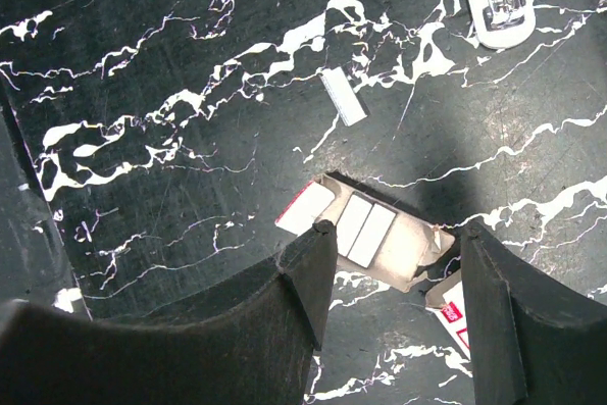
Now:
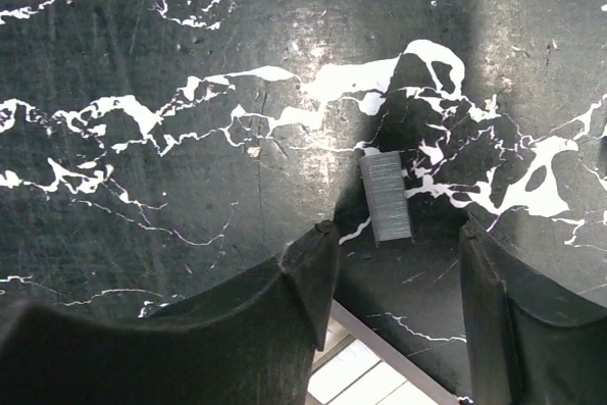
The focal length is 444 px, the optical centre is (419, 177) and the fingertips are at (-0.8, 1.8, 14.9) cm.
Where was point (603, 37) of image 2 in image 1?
out of view
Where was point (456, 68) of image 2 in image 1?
[358, 6]
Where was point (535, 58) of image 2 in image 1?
out of view
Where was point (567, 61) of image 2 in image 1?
out of view
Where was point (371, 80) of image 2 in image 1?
[314, 30]
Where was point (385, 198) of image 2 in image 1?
[342, 97]
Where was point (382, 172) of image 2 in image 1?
[336, 82]
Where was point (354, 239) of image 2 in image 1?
[333, 131]
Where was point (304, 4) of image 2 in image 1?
[266, 3]
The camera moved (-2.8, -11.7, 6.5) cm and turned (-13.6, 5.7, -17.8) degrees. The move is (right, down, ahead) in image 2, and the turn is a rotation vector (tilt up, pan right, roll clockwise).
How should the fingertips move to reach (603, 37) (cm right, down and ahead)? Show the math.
Match in image 1: out of view, so can't triangulate
Depth: about 13.3 cm
Right of the camera = (x - centre x) * depth / focal length = (603 - 419) * 13.3 / 444 = 5.5 cm
Down from the camera = (y - centre y) * depth / focal length = (37 - 177) * 13.3 / 444 = -4.2 cm
From the fingertips = (right, down, depth) - fingertips = (5.5, -4.2, 13.3) - (-0.8, 1.8, 14.9) = (6.3, -6.0, -1.6) cm
Between the fingers? no
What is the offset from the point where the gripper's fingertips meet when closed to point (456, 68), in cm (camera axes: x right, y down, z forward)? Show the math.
Match in image 1: (358, 6)
Lens distortion: small
Without the rotation = (358, 6) rotated by (13.6, -5.7, 17.8) degrees = (383, -152)
Parallax in y = -152 - 68 = -220 px
Pixels from centre = -152 - 177 = -329 px
Depth = (focal length * move down - pixels from centre * move ahead) / parallax = (444 * (-11.7) - (-329) * 6.5) / (-220) = (-5194.8 - (-2138.5)) / (-220) = -3056.3 / (-220) = 13.9 cm
Right of the camera = (x - centre x) * depth / focal length = (456 - 419) * 13.9 / 444 = 1.2 cm
Down from the camera = (y - centre y) * depth / focal length = (68 - 177) * 13.9 / 444 = -3.4 cm
From the fingertips = (right, down, depth) - fingertips = (1.2, -3.4, 13.9) - (-0.8, 1.8, 14.9) = (2.0, -5.2, -1.0) cm
Between the fingers? no
